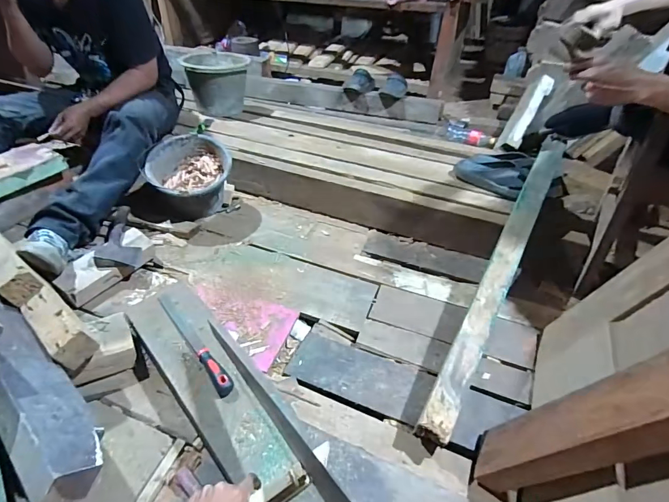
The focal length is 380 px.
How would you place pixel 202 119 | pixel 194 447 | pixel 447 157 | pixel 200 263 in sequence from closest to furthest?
pixel 194 447 → pixel 200 263 → pixel 447 157 → pixel 202 119

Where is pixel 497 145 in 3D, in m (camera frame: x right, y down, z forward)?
(0.670, -0.438, 1.630)

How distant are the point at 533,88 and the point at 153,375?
5.603ft

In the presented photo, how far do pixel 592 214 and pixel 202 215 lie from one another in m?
1.299

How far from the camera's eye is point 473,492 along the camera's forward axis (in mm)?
674

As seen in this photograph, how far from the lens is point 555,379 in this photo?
0.782 meters

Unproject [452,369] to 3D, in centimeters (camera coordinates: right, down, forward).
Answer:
(22.1, 22.3, 73.6)

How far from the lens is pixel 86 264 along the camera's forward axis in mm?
961

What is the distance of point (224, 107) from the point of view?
1548mm

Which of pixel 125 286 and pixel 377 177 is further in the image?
pixel 377 177

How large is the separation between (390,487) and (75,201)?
1003 mm

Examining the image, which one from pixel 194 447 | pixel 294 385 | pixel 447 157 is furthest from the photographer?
pixel 447 157

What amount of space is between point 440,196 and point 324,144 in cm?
46.3

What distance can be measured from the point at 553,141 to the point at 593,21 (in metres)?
0.415

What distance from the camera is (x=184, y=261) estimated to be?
105.2 centimetres

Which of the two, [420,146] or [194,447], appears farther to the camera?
[420,146]

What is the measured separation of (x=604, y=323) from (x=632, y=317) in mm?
63

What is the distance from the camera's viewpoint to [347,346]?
908mm

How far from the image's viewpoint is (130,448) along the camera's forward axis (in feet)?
2.224

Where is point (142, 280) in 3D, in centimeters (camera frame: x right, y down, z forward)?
(-50.5, 7.7, 98.1)

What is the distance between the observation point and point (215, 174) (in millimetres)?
1151

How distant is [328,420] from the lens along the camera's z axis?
759 mm

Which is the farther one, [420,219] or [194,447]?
[420,219]
